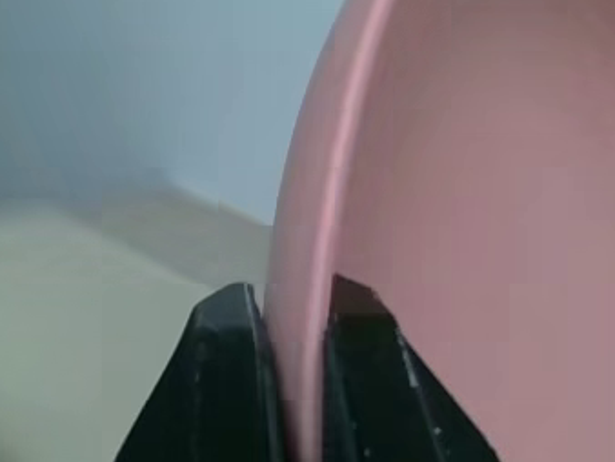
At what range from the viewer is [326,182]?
2.98 inches

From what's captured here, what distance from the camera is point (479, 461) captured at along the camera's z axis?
0.216 feet

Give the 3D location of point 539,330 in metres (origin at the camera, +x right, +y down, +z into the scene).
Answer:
(0.051, 0.022, 0.167)

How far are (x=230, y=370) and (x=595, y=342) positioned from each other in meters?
0.139

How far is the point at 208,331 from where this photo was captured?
0.072 meters

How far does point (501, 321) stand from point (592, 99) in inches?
2.34

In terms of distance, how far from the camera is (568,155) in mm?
174

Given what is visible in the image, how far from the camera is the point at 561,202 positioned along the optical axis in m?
0.173

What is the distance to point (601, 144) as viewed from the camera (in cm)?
18.2

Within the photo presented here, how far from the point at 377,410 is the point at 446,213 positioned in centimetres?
7.6

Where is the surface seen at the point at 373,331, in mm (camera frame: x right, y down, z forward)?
(7, 10, 74)

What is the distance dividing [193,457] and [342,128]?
36 millimetres

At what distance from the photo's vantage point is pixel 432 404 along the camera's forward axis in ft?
0.225

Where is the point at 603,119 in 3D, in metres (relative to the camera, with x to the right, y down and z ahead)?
(0.069, -0.026, 0.181)

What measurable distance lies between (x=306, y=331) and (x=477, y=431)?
0.060 feet

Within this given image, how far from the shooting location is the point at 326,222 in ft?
0.247

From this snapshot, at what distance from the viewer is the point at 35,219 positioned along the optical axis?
81.6 cm
